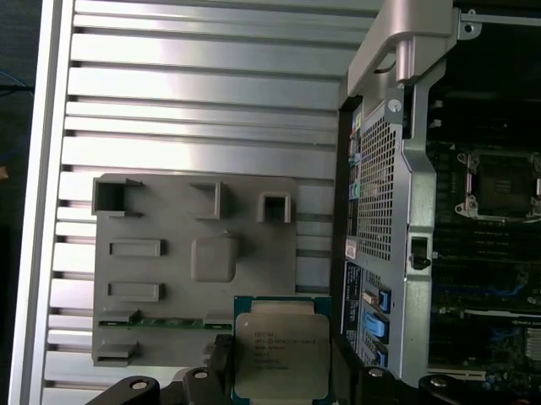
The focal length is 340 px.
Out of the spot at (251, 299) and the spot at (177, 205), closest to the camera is the spot at (251, 299).
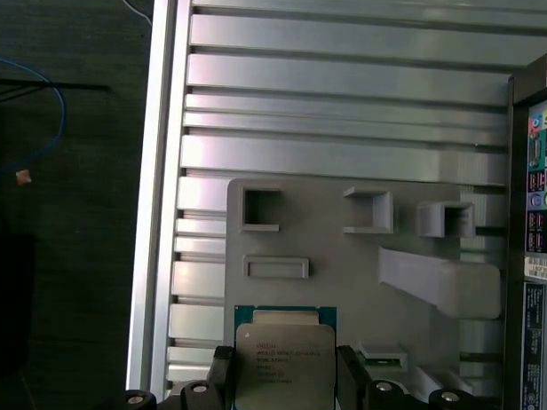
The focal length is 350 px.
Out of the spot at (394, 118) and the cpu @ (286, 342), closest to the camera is the cpu @ (286, 342).
